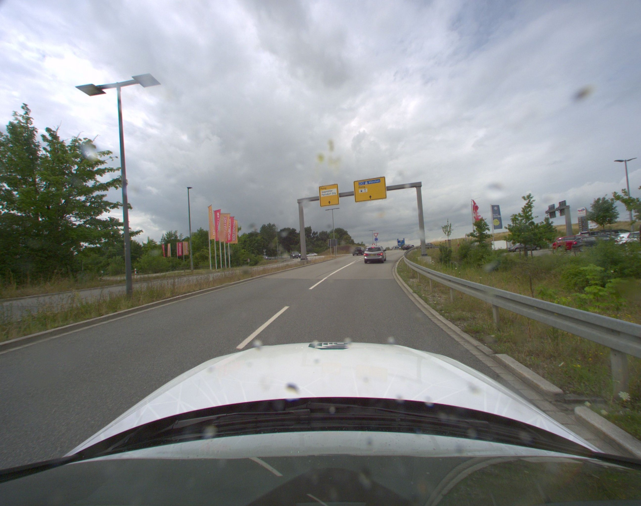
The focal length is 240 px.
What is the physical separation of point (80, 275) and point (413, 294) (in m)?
15.6

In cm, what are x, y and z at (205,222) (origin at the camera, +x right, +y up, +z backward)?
(-1450, 344, -2917)

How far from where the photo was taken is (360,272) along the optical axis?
15.2 m

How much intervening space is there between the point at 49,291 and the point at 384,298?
13940mm

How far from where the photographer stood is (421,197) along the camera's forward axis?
21.6 m

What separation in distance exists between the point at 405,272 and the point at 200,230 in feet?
187

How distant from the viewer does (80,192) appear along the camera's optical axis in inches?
662

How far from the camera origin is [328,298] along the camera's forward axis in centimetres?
777

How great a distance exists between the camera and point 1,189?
13.5 meters

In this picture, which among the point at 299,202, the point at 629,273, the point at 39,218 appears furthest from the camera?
the point at 299,202

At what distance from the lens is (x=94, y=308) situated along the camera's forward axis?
658 cm

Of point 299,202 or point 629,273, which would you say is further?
point 299,202

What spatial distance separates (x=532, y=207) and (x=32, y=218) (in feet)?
105

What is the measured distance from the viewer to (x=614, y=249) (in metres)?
10.5

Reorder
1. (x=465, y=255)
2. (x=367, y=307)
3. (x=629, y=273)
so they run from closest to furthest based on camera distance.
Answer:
(x=367, y=307) → (x=629, y=273) → (x=465, y=255)

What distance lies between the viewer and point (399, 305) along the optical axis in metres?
6.67

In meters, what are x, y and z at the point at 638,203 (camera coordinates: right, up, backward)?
(12.57, 1.91, -9.60)

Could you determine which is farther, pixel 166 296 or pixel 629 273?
pixel 629 273

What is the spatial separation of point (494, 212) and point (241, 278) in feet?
139

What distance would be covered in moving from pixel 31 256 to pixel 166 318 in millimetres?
13465

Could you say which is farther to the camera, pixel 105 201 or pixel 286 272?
pixel 105 201

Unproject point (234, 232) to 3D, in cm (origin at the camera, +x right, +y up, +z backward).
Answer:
(-1447, 305, -3825)

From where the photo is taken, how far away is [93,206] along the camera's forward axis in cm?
1740
